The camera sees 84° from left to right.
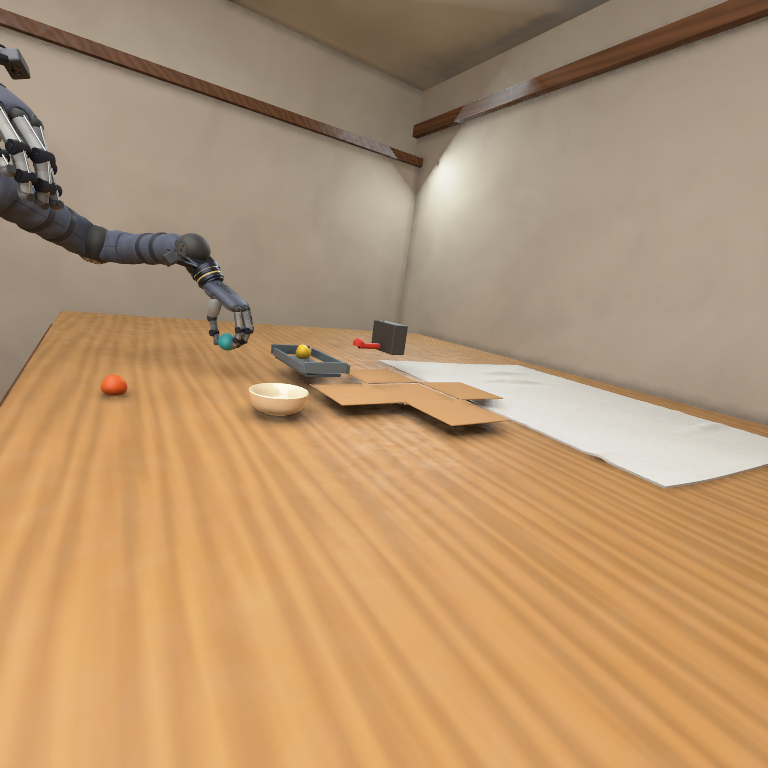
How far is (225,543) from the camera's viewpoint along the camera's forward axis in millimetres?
408

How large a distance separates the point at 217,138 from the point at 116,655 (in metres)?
2.335

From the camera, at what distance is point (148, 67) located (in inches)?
72.22

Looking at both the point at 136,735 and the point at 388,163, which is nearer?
the point at 136,735

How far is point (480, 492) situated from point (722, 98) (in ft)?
5.427

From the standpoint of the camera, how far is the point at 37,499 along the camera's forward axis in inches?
17.26

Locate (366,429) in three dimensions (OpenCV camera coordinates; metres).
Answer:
(-0.032, 0.084, 0.785)

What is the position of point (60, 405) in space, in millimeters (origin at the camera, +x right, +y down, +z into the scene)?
(-534, 35, 704)

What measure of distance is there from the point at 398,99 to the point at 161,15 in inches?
54.50

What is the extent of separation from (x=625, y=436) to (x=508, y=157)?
5.567 feet

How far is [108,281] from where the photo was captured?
1975 millimetres

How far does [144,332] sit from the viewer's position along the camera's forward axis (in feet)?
4.852

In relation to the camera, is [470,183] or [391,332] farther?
[470,183]

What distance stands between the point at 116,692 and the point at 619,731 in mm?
315

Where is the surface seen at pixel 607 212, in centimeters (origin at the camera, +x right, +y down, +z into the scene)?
(89.4, -68.6, 170.5)

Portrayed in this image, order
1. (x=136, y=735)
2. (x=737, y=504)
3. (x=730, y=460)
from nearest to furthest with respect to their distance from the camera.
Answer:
(x=136, y=735)
(x=737, y=504)
(x=730, y=460)

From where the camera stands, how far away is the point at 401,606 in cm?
35.7

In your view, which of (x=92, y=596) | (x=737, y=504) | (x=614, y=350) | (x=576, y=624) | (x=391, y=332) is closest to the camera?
(x=92, y=596)

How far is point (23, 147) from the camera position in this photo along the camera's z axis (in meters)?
0.441

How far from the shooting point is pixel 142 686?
0.262 m

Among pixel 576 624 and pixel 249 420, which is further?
pixel 249 420

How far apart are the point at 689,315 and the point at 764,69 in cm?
74.9

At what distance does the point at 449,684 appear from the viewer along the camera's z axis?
0.291 meters
